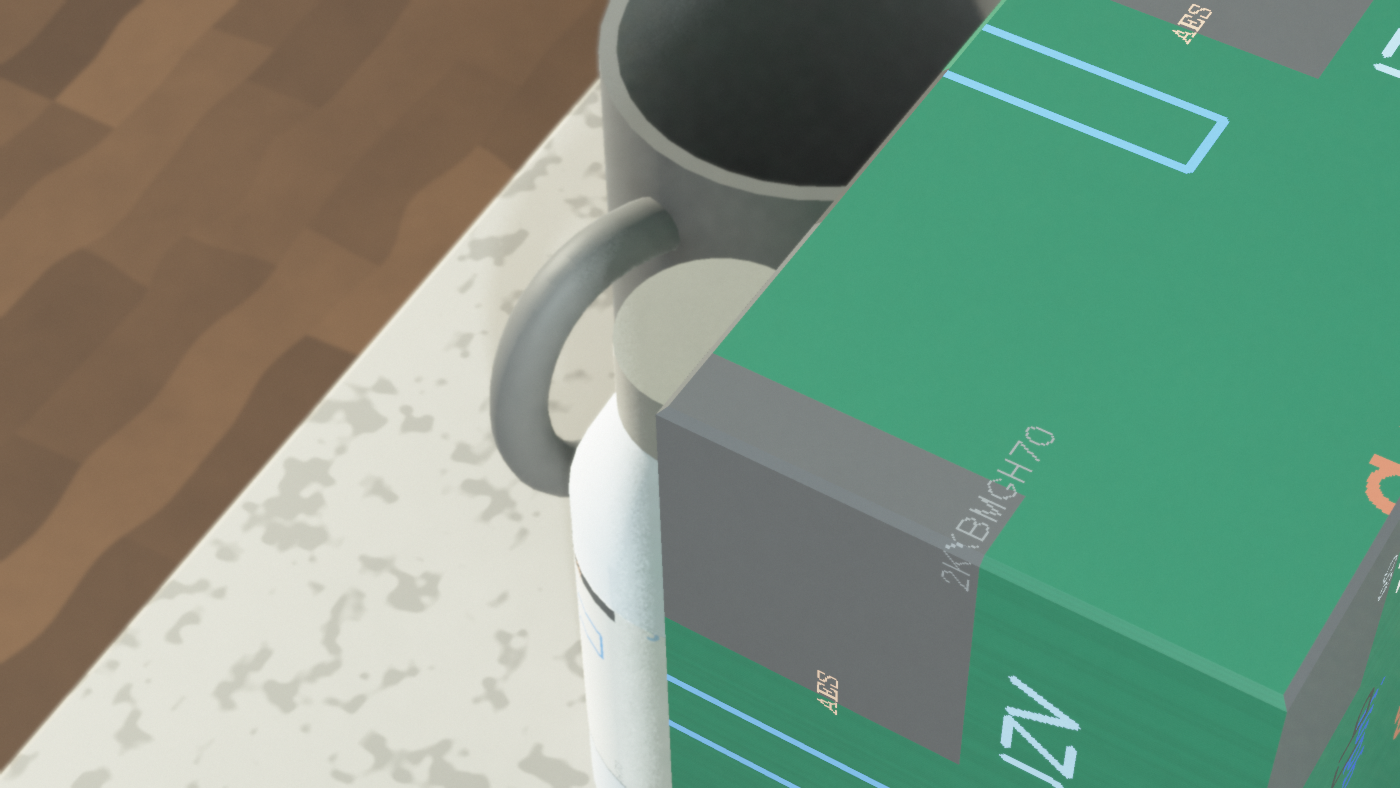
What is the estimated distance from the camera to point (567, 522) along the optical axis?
49.4 cm

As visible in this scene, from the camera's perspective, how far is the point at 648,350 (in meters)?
0.38

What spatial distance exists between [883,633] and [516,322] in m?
0.21

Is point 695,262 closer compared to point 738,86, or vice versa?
point 695,262

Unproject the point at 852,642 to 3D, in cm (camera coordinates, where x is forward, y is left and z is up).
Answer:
(24.0, -1.4, -2.2)

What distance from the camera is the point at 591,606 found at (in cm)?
41.0

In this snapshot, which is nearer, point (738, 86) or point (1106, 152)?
point (1106, 152)

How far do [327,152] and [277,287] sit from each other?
0.428 feet

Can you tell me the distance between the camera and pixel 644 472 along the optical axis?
38.6cm

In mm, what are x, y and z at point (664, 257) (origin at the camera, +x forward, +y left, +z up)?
(449, 6, 23)

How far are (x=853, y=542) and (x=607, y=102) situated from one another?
0.738 ft

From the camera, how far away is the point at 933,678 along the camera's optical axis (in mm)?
236

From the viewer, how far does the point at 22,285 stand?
5.914 ft

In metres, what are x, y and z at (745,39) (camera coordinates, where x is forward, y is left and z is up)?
(0.489, -0.008, 0.064)

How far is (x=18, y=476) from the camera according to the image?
1.69 meters

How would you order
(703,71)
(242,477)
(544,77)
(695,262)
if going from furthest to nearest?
(544,77)
(242,477)
(703,71)
(695,262)

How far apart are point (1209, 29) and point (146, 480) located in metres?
1.48

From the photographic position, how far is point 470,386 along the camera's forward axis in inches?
20.33

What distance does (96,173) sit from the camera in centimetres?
187.2

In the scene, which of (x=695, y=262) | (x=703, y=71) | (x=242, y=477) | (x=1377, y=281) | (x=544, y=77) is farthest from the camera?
(x=544, y=77)

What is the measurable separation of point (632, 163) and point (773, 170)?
0.08m

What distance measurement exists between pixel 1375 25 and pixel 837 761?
88 millimetres
